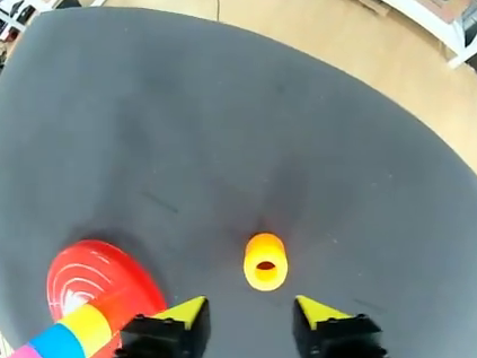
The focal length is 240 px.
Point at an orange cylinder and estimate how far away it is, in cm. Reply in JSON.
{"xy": [266, 261], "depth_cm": 16.5}
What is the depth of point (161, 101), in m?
0.199
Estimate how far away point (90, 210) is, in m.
0.207
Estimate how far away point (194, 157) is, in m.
0.201
